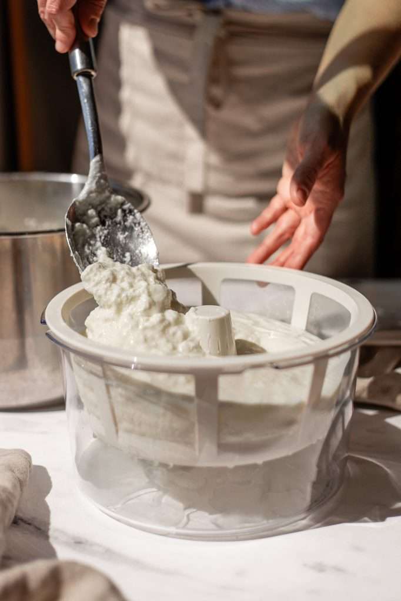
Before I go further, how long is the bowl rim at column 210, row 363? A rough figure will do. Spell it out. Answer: twenty-one centimetres
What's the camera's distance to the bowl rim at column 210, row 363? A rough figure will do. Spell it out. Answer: sixty-six centimetres
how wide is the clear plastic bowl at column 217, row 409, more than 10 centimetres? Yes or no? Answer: yes
